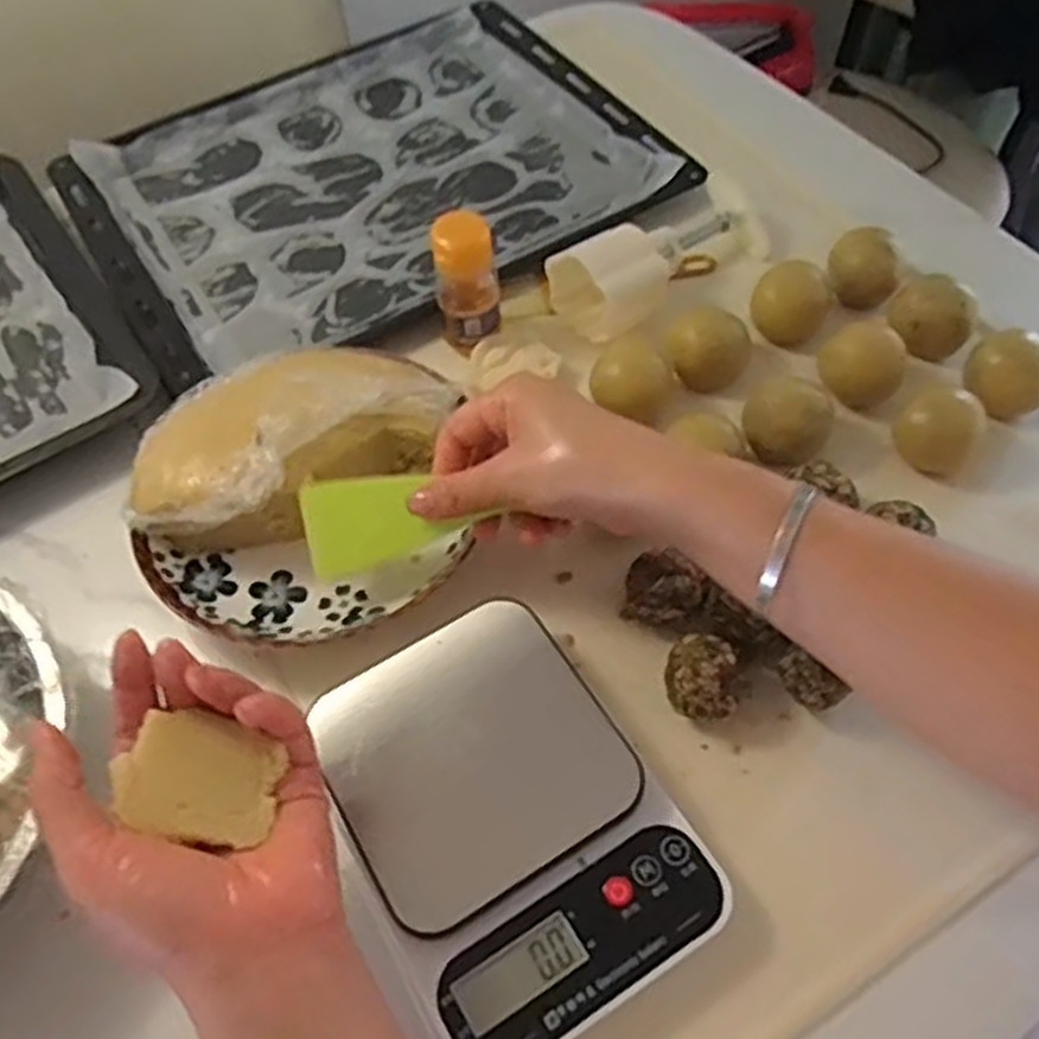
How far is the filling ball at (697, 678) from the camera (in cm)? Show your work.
Opposite edges: (700, 633), (700, 722)
Real size ≈ 4.3 cm
Apparent size = 722 - 633 = 89 px
Focal length ≈ 920 px
Distance from the camera = focal length × real size / apparent size = 920 × 4.3 / 89 = 44.4 cm
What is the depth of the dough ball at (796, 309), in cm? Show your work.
Opposite edges: (791, 259), (791, 348)
Real size ≈ 5.6 cm
Apparent size = 348 - 259 = 89 px
Distance from the camera = focal length × real size / apparent size = 920 × 5.6 / 89 = 57.9 cm
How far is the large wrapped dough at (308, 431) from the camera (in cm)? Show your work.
Opposite edges: (133, 527), (417, 363)
Real size ≈ 18.3 cm
Apparent size = √((417 - 133)² + (527 - 363)²) = 328 px
Distance from the camera = focal length × real size / apparent size = 920 × 18.3 / 328 = 51.3 cm
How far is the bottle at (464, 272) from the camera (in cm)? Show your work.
Opposite edges: (453, 209), (472, 349)
Real size ≈ 8.6 cm
Apparent size = √((472 - 453)² + (349 - 209)²) = 141 px
Distance from the camera = focal length × real size / apparent size = 920 × 8.6 / 141 = 56.1 cm
